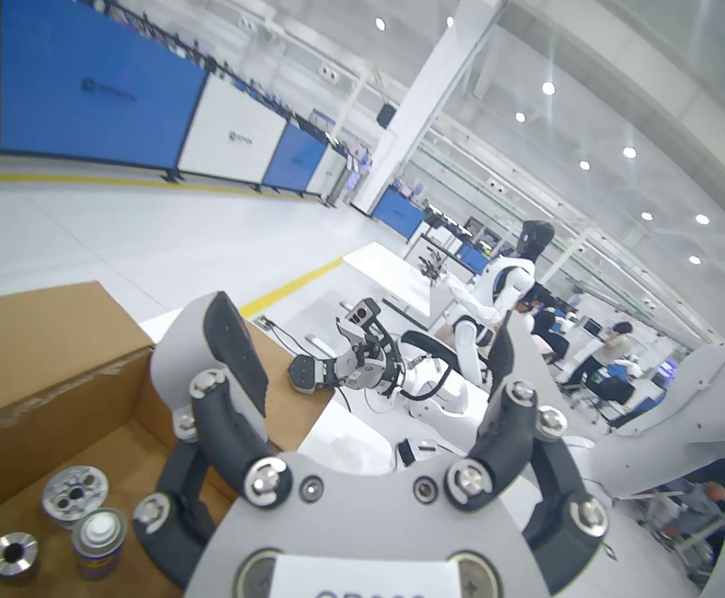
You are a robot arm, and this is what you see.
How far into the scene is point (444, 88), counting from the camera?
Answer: 6.74m.
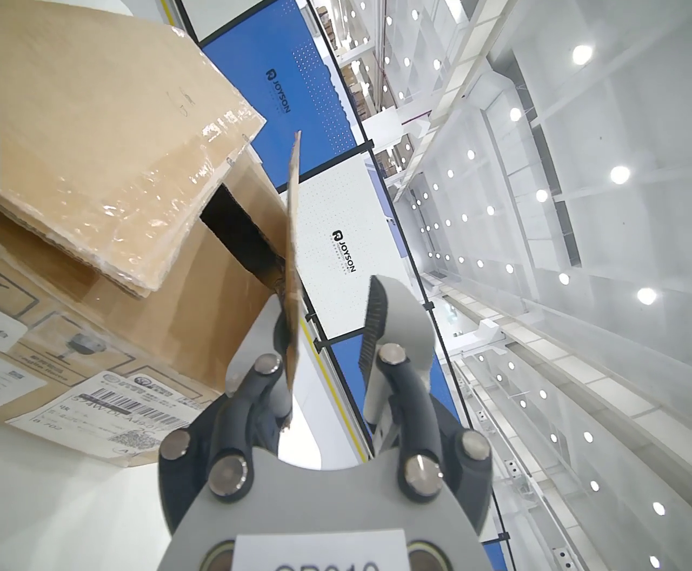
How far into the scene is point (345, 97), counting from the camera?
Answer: 2.13m.
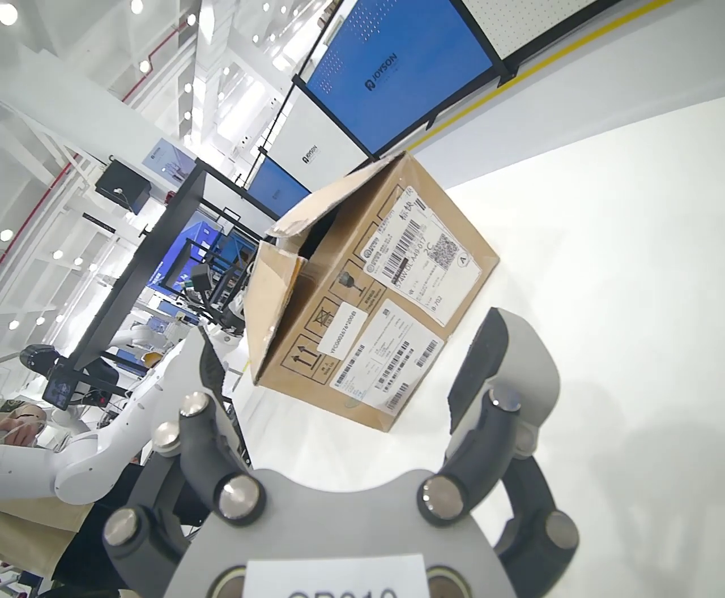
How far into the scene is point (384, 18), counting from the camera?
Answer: 1.77m.
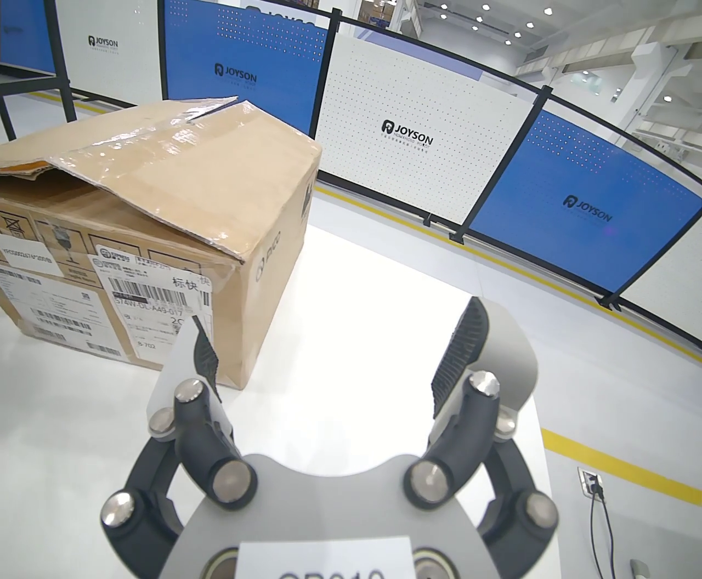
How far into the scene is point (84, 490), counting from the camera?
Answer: 0.18m.
